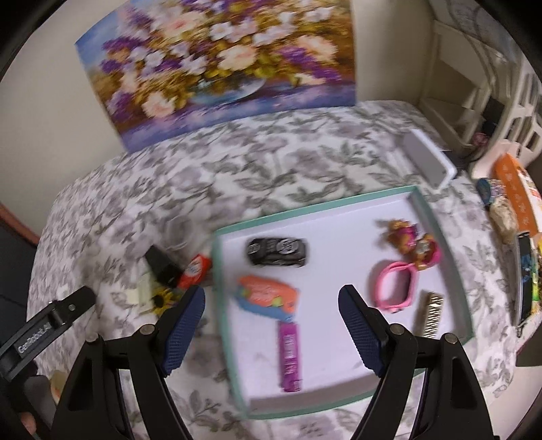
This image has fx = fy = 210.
Estimate how far from the lens the spot at pixel <280, 142> is. In metres, please.
=> 0.35 meters
Does the spot at pixel <289, 338> lie beyond 0.08 meters of the camera? True or false?
=> true
In this picture, how far from the camera is the spot at pixel <341, 278> in metres?
=> 0.23 meters
